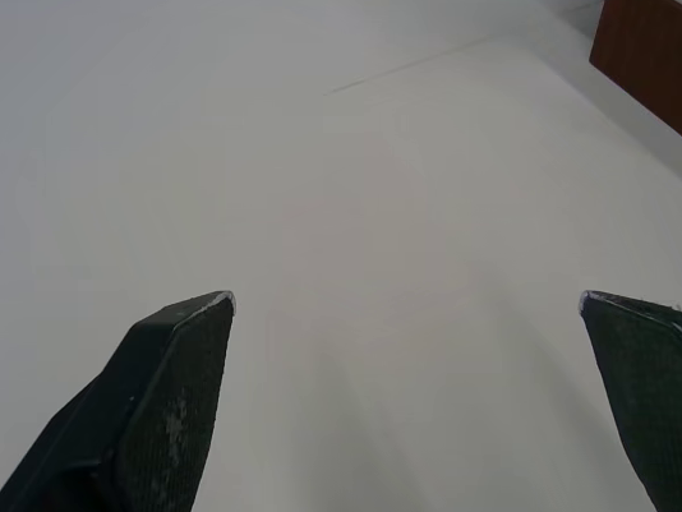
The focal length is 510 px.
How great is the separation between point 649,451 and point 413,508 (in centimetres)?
9.7

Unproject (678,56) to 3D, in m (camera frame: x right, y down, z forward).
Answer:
(0.157, -0.093, 0.225)

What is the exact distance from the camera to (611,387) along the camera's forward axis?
87mm

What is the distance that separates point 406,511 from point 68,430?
0.125m

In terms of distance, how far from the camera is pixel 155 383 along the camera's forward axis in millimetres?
64

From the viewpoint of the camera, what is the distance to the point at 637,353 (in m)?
0.078

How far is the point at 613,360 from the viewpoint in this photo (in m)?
0.085

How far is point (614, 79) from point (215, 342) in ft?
0.882

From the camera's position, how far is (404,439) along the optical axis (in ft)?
0.559

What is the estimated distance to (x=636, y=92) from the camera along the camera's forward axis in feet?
0.839

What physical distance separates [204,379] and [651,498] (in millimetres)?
74

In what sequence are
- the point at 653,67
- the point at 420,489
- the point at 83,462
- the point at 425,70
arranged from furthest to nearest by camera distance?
the point at 425,70 > the point at 653,67 > the point at 420,489 > the point at 83,462

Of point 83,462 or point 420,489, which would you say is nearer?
point 83,462

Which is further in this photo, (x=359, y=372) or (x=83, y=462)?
(x=359, y=372)

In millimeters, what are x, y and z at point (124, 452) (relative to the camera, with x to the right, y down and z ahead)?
(-24, 22, 58)

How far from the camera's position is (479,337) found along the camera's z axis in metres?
0.183

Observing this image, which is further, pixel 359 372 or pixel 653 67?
pixel 653 67

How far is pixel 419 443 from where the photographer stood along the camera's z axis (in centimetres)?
16.8

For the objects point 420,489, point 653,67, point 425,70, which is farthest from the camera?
point 425,70

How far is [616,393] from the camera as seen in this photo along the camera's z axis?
8.5 cm

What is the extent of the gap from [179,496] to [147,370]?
0.021 metres

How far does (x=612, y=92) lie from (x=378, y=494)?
23.8 centimetres

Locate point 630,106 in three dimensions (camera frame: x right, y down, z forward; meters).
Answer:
(0.152, -0.079, 0.257)
